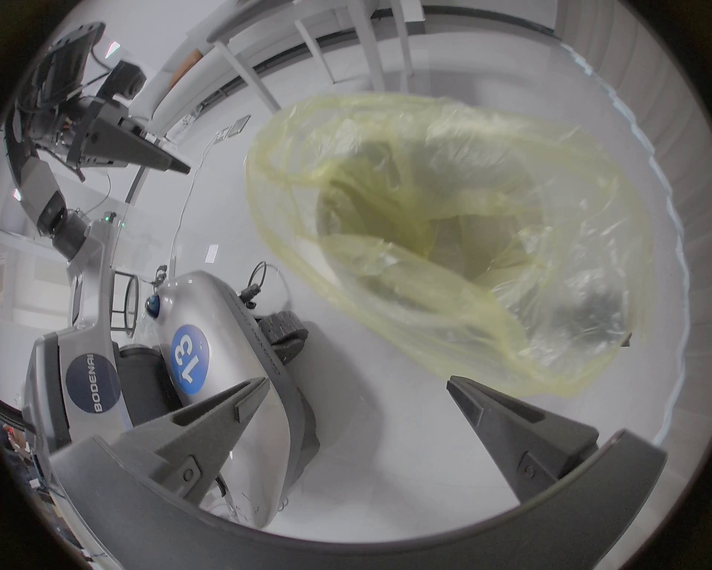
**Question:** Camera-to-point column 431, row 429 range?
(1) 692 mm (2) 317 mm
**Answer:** 2

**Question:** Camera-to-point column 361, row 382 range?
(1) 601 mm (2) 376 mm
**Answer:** 2

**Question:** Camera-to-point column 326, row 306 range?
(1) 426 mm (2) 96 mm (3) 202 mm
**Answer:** 1

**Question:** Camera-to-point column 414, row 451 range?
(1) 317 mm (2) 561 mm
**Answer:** 1

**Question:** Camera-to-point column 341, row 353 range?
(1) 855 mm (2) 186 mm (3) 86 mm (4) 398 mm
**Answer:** 4

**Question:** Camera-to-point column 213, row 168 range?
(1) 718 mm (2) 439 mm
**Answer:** 1

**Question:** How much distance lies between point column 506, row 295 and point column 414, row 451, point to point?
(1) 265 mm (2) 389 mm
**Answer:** 2

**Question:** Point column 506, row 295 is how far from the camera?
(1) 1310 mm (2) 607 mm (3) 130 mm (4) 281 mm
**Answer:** 3

